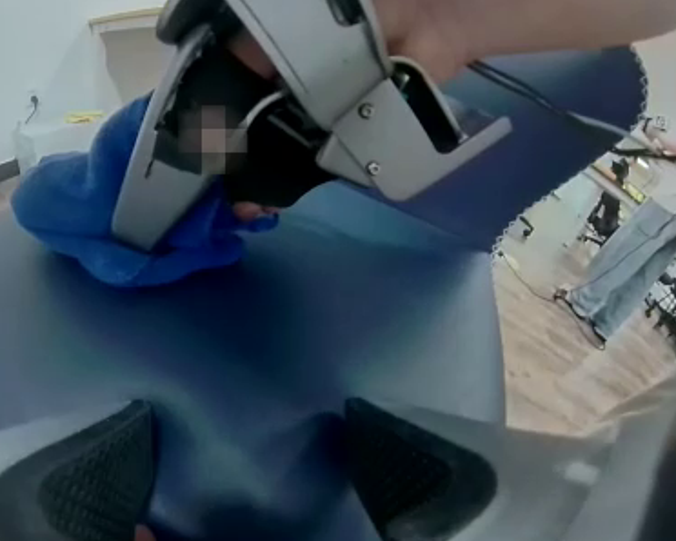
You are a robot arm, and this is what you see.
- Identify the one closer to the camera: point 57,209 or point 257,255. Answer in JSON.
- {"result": "point 57,209"}
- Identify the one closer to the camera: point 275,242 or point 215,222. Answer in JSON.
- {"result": "point 215,222"}
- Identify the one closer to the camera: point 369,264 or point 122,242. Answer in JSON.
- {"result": "point 122,242"}
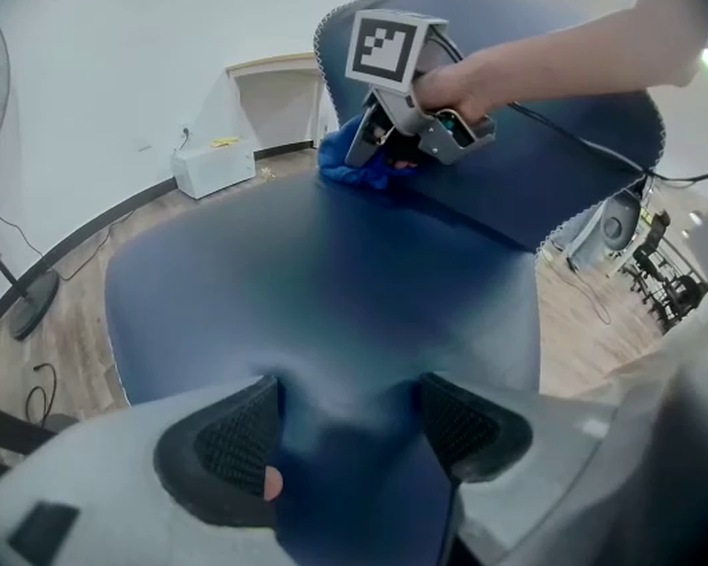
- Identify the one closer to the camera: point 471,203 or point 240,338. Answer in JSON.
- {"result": "point 240,338"}
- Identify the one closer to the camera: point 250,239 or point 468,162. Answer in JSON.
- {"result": "point 250,239"}
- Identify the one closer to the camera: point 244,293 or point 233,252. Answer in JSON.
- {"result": "point 244,293"}
